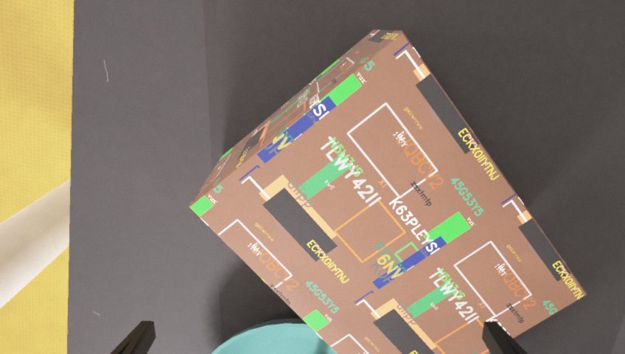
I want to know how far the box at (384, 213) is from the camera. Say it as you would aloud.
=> Twenty-two centimetres.
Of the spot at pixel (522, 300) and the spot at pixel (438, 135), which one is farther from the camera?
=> The spot at pixel (522, 300).
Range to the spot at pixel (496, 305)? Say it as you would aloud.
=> Twenty-four centimetres.
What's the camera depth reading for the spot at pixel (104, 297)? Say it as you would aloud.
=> Thirty-five centimetres.
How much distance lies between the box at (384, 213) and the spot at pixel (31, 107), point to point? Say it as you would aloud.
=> One hundred five centimetres.
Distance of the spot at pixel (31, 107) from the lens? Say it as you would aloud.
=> Ninety-eight centimetres.
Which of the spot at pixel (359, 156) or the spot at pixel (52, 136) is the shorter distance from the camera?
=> The spot at pixel (359, 156).
